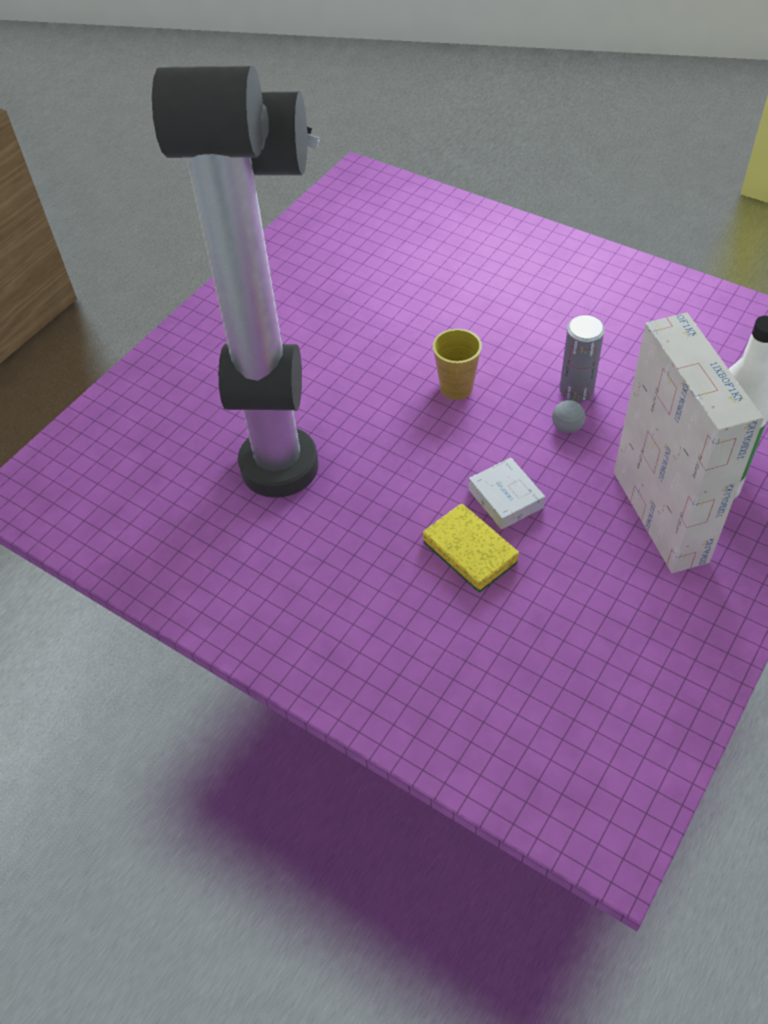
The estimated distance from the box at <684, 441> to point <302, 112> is 0.58 metres.
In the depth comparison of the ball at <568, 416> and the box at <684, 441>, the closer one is the box.
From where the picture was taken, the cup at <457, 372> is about 1.49 metres away.
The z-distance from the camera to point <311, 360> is 1.62 metres.
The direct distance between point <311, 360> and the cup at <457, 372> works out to 0.26 metres.
